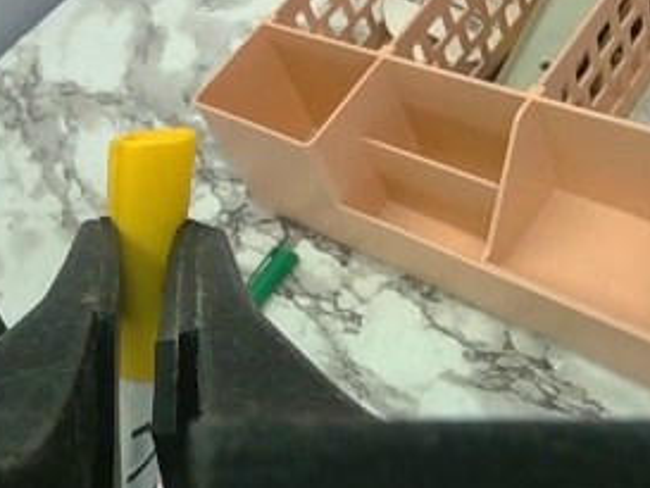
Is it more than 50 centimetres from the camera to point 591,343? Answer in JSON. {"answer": false}
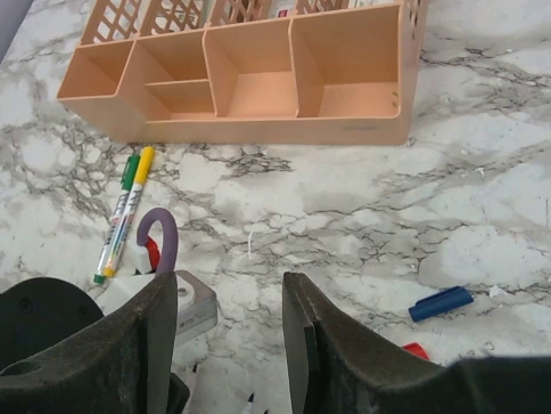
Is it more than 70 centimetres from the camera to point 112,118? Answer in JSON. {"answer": false}
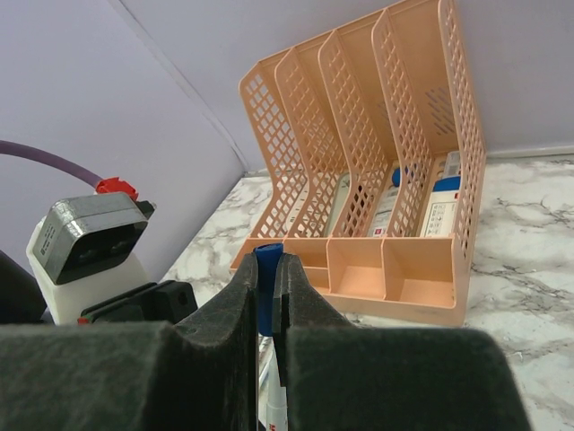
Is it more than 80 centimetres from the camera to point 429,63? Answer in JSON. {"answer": false}
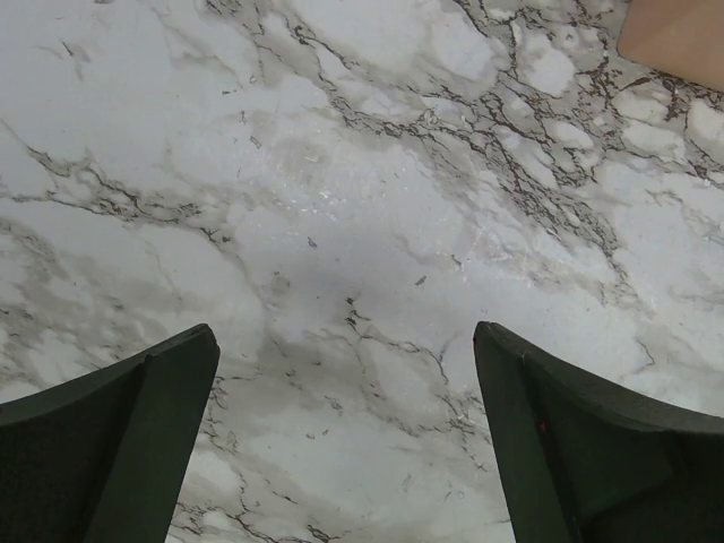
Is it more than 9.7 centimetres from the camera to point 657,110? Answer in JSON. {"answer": true}
